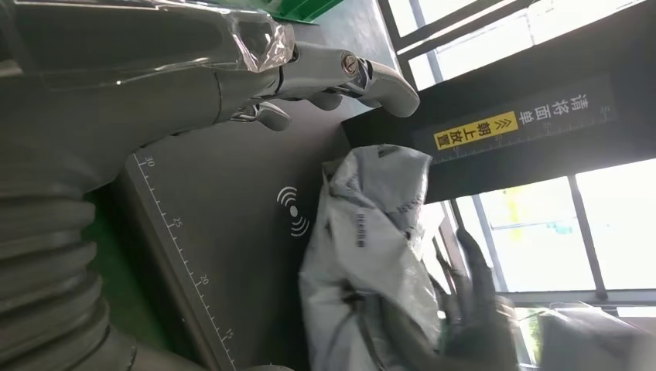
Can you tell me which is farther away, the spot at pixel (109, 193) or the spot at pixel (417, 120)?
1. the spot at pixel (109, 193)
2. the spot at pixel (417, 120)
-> 2
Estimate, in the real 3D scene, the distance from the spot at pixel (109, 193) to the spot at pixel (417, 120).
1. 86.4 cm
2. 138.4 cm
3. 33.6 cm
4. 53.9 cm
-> 3
